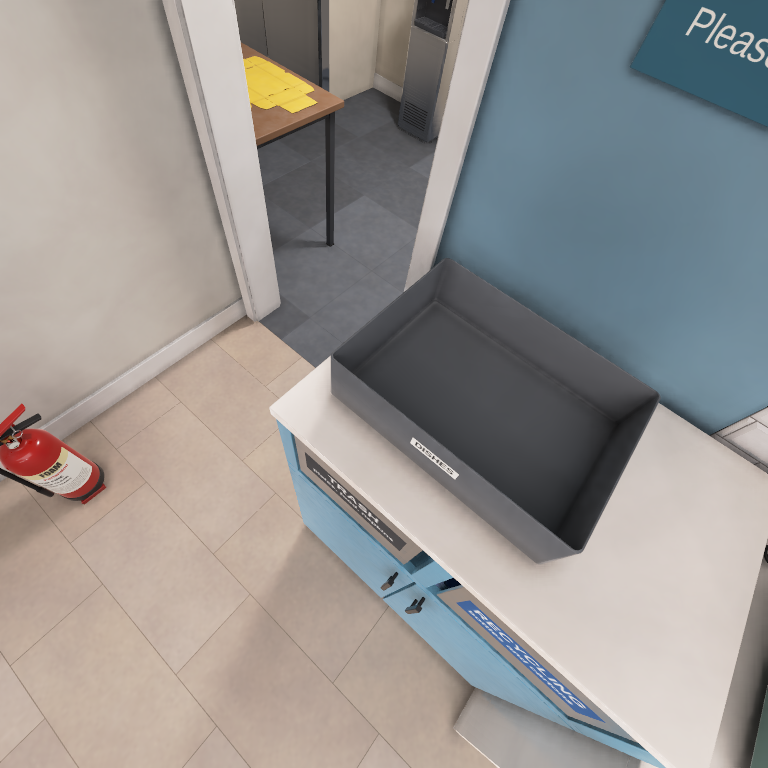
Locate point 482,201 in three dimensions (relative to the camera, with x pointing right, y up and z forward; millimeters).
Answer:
(201, 373, 818)

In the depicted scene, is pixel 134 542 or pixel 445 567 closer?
pixel 445 567

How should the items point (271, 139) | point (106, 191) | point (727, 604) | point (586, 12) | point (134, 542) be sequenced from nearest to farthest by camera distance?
point (586, 12)
point (727, 604)
point (106, 191)
point (134, 542)
point (271, 139)

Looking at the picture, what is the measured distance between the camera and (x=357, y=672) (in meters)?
1.357

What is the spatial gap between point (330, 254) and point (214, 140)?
110.2 cm

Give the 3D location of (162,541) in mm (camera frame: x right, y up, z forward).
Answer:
(-825, -586, 1491)

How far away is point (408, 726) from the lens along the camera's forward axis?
129.9cm

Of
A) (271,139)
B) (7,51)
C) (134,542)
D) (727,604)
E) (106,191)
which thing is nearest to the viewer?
(727,604)

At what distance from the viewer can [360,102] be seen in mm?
3313

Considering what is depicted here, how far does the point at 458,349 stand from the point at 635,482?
1.328 feet

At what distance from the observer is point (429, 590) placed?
844mm

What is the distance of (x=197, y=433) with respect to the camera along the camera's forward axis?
67.64 inches

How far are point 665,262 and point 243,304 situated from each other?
70.29 inches

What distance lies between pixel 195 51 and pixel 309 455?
1.145 m

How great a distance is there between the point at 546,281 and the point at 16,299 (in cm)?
148.9

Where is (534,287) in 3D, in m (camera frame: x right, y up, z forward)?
(0.325, 0.209, 0.866)

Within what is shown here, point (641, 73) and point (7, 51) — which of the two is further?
point (7, 51)

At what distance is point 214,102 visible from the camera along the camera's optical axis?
3.969 feet

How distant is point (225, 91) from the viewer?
1215 millimetres

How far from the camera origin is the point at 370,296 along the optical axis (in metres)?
2.230

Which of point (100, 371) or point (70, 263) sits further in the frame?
point (100, 371)

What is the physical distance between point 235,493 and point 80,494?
548 millimetres

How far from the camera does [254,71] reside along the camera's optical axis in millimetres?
1791
